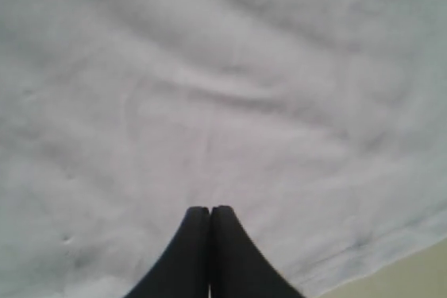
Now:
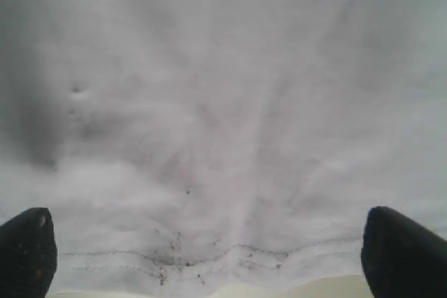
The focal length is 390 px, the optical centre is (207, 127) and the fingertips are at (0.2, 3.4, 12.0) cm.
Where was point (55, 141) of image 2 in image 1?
[60, 276]
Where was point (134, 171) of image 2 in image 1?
[116, 279]
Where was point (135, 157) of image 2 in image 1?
[114, 269]
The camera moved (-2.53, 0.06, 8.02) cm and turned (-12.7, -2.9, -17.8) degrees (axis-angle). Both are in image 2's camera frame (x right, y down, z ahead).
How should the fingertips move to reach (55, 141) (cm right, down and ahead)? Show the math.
Same point in image 1: (60, 276)
Lens distortion: small, but there's too little parallax to triangulate reliably
Depth by eye ≈ 13.0 cm
Right of the camera = (x − centre x) × depth ÷ focal length = (55 − 207) × 13.0 ÷ 390 = -5.1 cm
Down from the camera = (y − centre y) × depth ÷ focal length = (141 − 127) × 13.0 ÷ 390 = 0.5 cm
From the fingertips = (right, down, depth) − fingertips = (-5.1, 0.5, 13.0) − (0.2, 3.4, 12.0) = (-5.3, -2.9, 1.0) cm
If I closed now, would that point be between the fingertips? no
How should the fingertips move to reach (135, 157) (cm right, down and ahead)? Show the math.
Same point in image 1: (114, 269)
Lens distortion: small, but there's too little parallax to triangulate reliably
Depth by eye ≈ 13.7 cm
Right of the camera = (x − centre x) × depth ÷ focal length = (135 − 207) × 13.7 ÷ 390 = -2.5 cm
Down from the camera = (y − centre y) × depth ÷ focal length = (157 − 127) × 13.7 ÷ 390 = 1.1 cm
From the fingertips = (right, down, depth) − fingertips = (-2.5, 1.1, 13.7) − (0.2, 3.4, 12.0) = (-2.7, -2.3, 1.7) cm
If I closed now, would that point be between the fingertips? no
